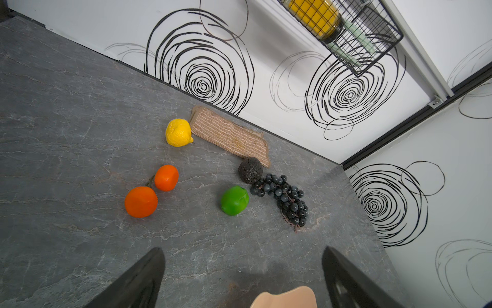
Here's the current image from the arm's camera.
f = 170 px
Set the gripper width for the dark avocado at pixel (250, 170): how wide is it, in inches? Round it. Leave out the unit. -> 2
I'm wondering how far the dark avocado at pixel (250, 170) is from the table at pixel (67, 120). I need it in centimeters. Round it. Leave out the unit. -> 34
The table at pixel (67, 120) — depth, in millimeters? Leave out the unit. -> 287
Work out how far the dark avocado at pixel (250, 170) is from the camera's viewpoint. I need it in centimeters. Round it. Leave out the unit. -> 39
